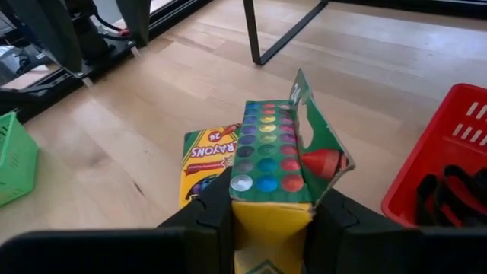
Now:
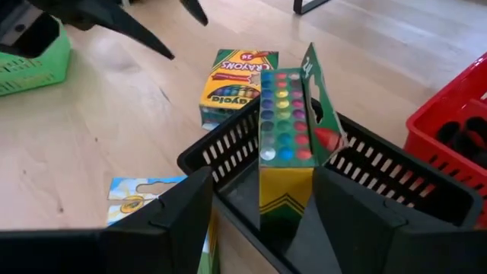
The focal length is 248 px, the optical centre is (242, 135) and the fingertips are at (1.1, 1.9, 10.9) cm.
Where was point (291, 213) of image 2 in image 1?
out of view
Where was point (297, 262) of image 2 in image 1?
out of view
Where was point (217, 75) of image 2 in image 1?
[189, 168]
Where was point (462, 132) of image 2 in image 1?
[441, 182]
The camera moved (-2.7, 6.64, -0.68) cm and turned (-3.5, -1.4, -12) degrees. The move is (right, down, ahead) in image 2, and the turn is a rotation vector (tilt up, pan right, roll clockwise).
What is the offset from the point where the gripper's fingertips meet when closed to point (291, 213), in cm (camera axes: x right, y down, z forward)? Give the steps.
In image 1: out of view, so can't triangulate
Estimated depth ≈ 13.2 cm
Right of the camera = (x - centre x) · depth / focal length = (291 - 242) · 13.2 / 248 = 2.6 cm
Down from the camera = (y - centre y) · depth / focal length = (213 - 135) · 13.2 / 248 = 4.2 cm
Offset = (right, down, depth) - fingertips = (2.6, 4.2, 13.2) - (1.1, 1.9, 10.9) = (1.5, 2.3, 2.3) cm
Between the fingers? no
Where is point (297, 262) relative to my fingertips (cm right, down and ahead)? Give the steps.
In image 1: out of view, so can't triangulate
Estimated depth ≈ 17.6 cm
Right of the camera = (x - centre x) · depth / focal length = (297 - 242) · 17.6 / 248 = 3.9 cm
Down from the camera = (y - centre y) · depth / focal length = (262 - 135) · 17.6 / 248 = 9.0 cm
Offset = (right, down, depth) - fingertips = (3.9, 9.0, 17.6) - (1.1, 1.9, 10.9) = (2.8, 7.1, 6.7) cm
Between the fingers? no
